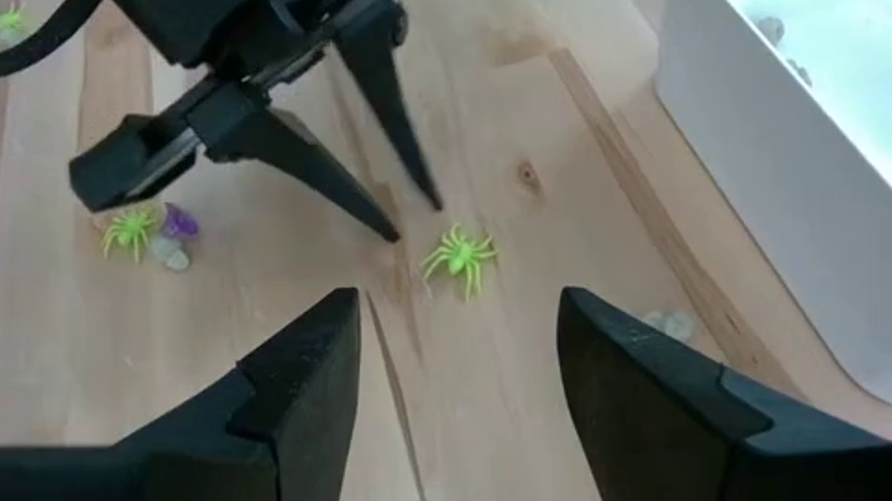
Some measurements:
Q1. If the robot picked up the lime-green spider located at (462, 253) and carried it to the white bin located at (857, 162), would that object end up farther from the camera or closer to it than where it started?
A1. closer

Q2. in this photo, which way does the white bin located at (857, 162) have to slide to end up at the lime-green spider located at (462, 253): right or left?
A2. left

Q3. If the robot picked up the lime-green spider located at (462, 253), which way would it have to carry it in the image to reach the white bin located at (857, 162), down or up?
A3. up

